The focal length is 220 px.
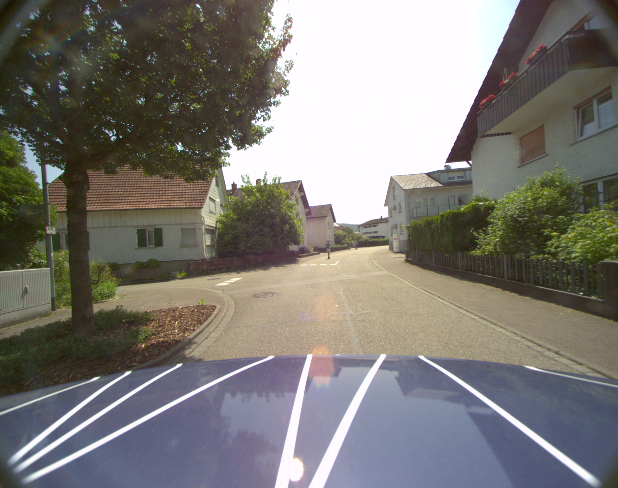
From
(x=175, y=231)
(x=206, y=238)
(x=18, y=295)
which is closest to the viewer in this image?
(x=18, y=295)

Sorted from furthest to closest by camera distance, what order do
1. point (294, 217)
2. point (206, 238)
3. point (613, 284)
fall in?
point (294, 217)
point (206, 238)
point (613, 284)

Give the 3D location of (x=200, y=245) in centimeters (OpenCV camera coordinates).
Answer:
(-806, -7, 1598)

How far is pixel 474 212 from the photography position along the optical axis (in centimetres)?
833

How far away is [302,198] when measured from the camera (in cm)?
3100

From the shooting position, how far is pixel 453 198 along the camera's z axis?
24.1 meters

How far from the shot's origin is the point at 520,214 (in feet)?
19.9

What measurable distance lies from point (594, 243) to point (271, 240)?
17.3 metres

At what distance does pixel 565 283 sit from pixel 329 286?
626 centimetres

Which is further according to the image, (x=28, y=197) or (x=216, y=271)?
(x=216, y=271)

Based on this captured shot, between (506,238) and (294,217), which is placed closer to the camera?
(506,238)

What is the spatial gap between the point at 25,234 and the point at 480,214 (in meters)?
15.1

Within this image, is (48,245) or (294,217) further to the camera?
(294,217)

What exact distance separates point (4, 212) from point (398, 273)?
13.8 m

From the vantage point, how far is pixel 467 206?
8681mm

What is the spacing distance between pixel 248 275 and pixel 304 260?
955cm

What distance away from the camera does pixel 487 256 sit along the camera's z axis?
21.4 feet

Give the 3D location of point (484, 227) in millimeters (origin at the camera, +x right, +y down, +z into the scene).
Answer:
(6645, -706, 8256)

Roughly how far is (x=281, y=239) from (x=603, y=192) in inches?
712

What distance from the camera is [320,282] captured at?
31.5ft

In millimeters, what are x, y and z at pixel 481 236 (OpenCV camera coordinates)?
(5577, -324, 7079)

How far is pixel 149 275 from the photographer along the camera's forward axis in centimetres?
1306

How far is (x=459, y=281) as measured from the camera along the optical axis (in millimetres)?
7970
